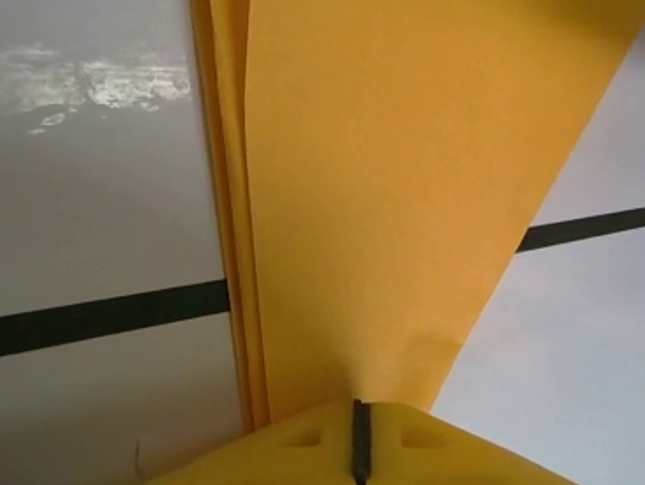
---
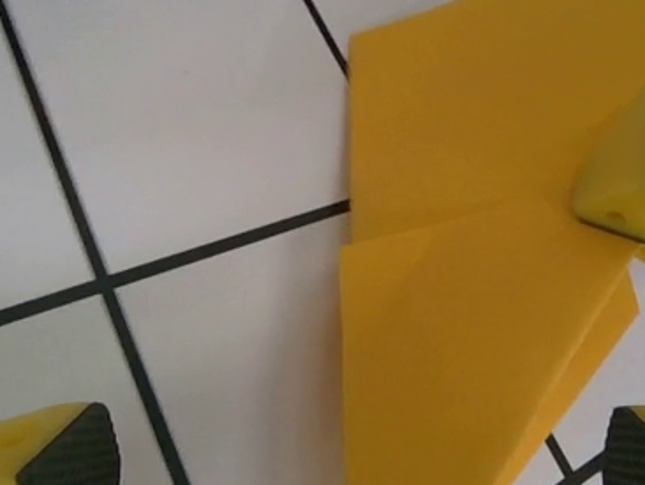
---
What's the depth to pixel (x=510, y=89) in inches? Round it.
It's 8 inches away.
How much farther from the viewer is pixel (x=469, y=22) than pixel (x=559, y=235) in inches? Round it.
Roughly 3 inches farther from the camera.
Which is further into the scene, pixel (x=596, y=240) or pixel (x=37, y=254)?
Pixel (x=37, y=254) is the more distant one.
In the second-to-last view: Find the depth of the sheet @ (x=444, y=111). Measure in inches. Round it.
The depth is 4 inches.
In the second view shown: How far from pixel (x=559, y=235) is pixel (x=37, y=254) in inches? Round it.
Close to 5 inches.
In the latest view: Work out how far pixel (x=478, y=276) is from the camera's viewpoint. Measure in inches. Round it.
The depth is 6 inches.
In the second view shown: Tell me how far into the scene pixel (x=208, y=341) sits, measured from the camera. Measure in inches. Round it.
Estimated at 7 inches.
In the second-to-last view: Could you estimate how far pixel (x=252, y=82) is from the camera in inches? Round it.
Estimated at 3 inches.
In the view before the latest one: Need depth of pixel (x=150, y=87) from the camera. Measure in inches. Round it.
Maybe 3 inches.
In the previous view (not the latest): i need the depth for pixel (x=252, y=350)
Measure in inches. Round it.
That's 3 inches.
